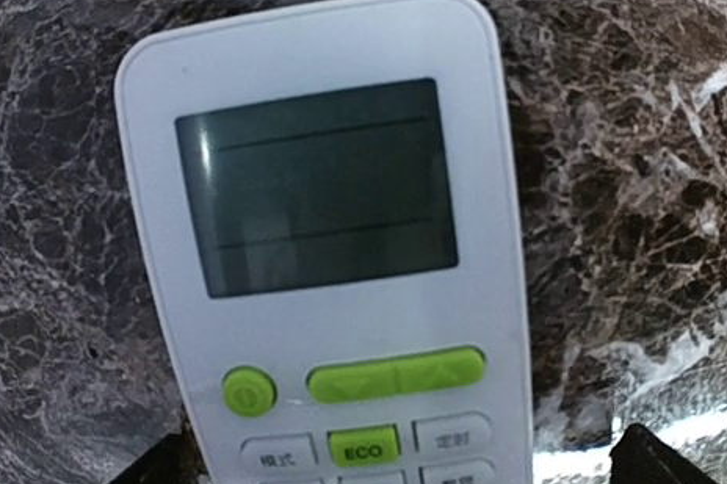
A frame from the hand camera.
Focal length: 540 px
Reading the picture as a north-up map, is the round green button at (249, 392) further south than the white remote control?
(1) no
(2) yes
Answer:
(2) yes
Of the green key marked ECO and the round green button at (249, 392), how many sit further left in the photo than the round green button at (249, 392): one or none?
(1) none
(2) one
Answer:
(1) none
To slide the round green button at (249, 392) away from the green key marked ECO, which way do I push it, right or left, from the camera's view?
(1) left
(2) right
Answer:
(1) left
Printing this photo line by line beginning at the top, would the green key marked ECO start printing later than the long green bar?
(1) yes
(2) no
Answer:
(1) yes
